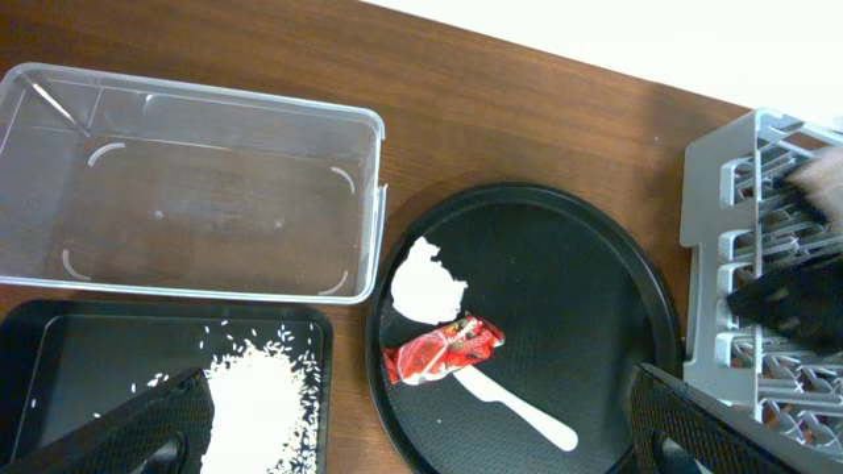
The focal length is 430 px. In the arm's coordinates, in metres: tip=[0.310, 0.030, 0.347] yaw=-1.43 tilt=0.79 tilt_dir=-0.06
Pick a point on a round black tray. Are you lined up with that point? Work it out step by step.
Round black tray: at (567, 287)
Where the gripper would land if lowered vertically: (354, 377)
Error right in the picture ≈ 0.245 m
Error up in the picture ≈ 0.104 m
Picture right, in the arm's axes = (cos(yaw), sin(yaw)) = (cos(-1.43), sin(-1.43)) = (0.140, -0.990)
Picture up, in the arm's axes = (-sin(yaw), cos(yaw)) = (0.990, 0.140)
Move = error right * picture right + error up * picture up = 0.245 * (0.140, -0.990) + 0.104 * (0.990, 0.140) = (0.137, -0.228) m
Target = tip + move = (0.310, 0.030) + (0.137, -0.228) = (0.447, -0.198) m
Length of the move = sqrt(0.137^2 + (-0.228)^2) = 0.266 m
Lined up (within 0.02 m)? 0.266 >= 0.02, so no
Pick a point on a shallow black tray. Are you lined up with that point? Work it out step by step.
Shallow black tray: at (81, 348)
Where the gripper would land if lowered vertically: (354, 377)
Error right in the picture ≈ -0.249 m
Error up in the picture ≈ 0.023 m
Picture right, in the arm's axes = (cos(yaw), sin(yaw)) = (cos(-1.43), sin(-1.43)) = (0.140, -0.990)
Picture up, in the arm's axes = (-sin(yaw), cos(yaw)) = (0.990, 0.140)
Move = error right * picture right + error up * picture up = -0.249 * (0.140, -0.990) + 0.023 * (0.990, 0.140) = (-0.012, 0.250) m
Target = tip + move = (0.310, 0.030) + (-0.012, 0.250) = (0.298, 0.280) m
Length of the move = sqrt((-0.012)^2 + 0.250^2) = 0.250 m
Lined up (within 0.02 m)? 0.250 >= 0.02, so no
